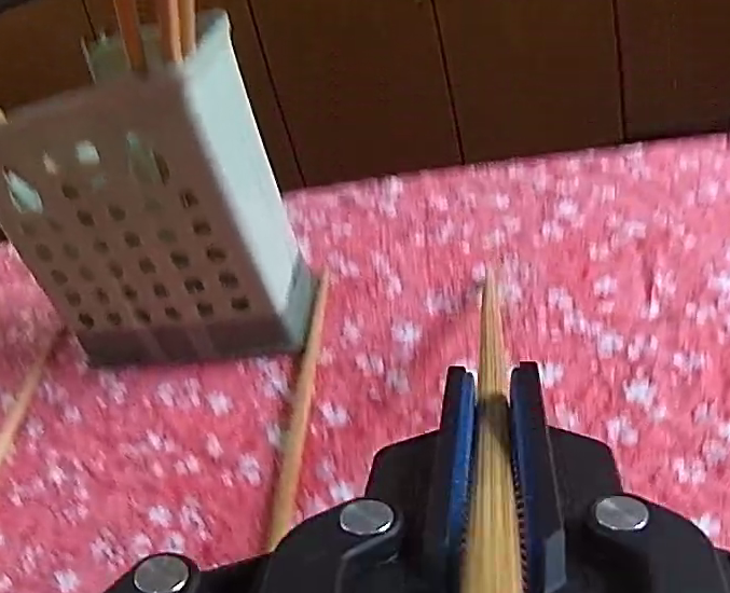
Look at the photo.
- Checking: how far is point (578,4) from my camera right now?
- It's 1.22 meters away.
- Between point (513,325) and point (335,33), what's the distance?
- approx 1.18 meters
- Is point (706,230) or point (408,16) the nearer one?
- That would be point (706,230).
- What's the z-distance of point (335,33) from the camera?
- Somewhere near 1.31 meters.
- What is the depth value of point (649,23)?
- Roughly 1.23 meters from the viewpoint.
